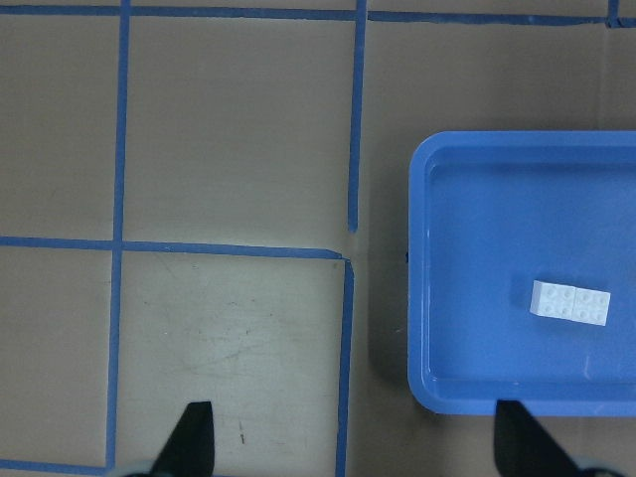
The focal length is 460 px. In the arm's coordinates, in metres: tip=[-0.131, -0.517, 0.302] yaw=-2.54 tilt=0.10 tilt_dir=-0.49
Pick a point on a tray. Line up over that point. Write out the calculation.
Tray: at (511, 209)
Spot straight below the gripper: (346, 289)
Offset right in the picture: about 0.164 m
Offset up in the picture: about 0.080 m
Picture right, in the arm's axes = (cos(yaw), sin(yaw)) = (cos(-2.54), sin(-2.54)) = (-0.824, -0.566)
Picture up, in the arm's axes = (-sin(yaw), cos(yaw)) = (0.566, -0.824)
Move = offset right * picture right + offset up * picture up = 0.164 * (-0.824, -0.566) + 0.080 * (0.566, -0.824) = (-0.090, -0.159) m
Goal = tip + move = (-0.131, -0.517) + (-0.090, -0.159) = (-0.221, -0.676) m
Length of the move = sqrt((-0.090)^2 + (-0.159)^2) = 0.183 m
Already lined up (within 0.02 m)? 0.183 >= 0.02, so no
